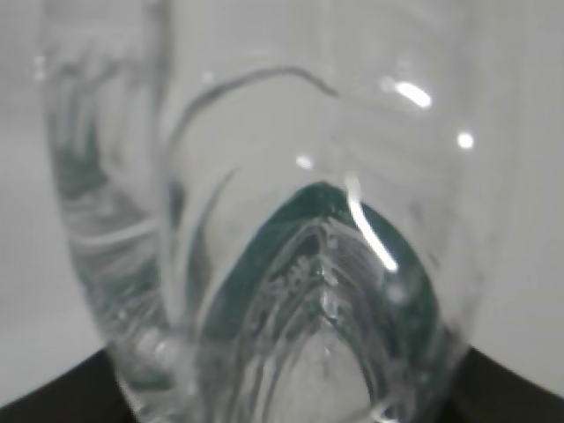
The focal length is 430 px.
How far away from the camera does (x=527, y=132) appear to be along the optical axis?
370 millimetres

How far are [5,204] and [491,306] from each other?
349mm

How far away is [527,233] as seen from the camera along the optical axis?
0.355 m

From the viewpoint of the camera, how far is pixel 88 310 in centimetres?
27.3

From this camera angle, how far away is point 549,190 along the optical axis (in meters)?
0.364

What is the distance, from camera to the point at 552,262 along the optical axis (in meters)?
0.347

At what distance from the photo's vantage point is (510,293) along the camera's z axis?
1.157ft

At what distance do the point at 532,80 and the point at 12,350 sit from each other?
417 mm

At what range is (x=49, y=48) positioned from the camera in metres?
0.223

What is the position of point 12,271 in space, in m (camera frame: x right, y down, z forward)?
(-0.134, 0.038, 0.216)

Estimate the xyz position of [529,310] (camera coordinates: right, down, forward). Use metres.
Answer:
(0.194, 0.091, 0.346)

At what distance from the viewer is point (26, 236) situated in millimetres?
222

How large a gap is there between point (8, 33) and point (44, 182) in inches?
2.92

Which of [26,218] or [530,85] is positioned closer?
[26,218]

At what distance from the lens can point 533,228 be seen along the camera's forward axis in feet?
1.168

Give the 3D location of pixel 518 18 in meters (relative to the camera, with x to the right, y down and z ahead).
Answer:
(0.200, -0.151, 0.371)

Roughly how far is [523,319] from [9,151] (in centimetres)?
37.2

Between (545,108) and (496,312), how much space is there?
0.574ft

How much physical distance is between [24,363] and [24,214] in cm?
7.9
